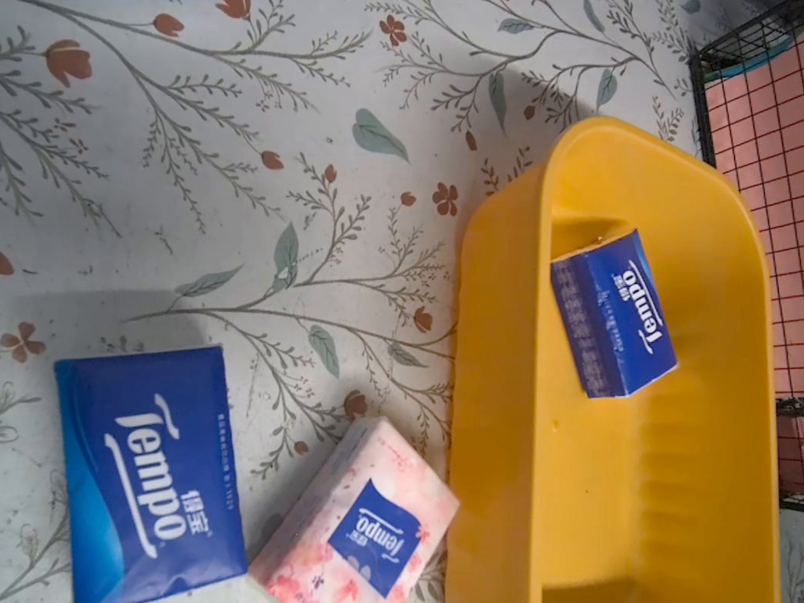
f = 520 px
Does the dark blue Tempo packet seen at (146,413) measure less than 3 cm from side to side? No
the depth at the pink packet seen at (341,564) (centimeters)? 18.7 cm
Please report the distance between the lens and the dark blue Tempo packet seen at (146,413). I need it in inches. 6.4 in
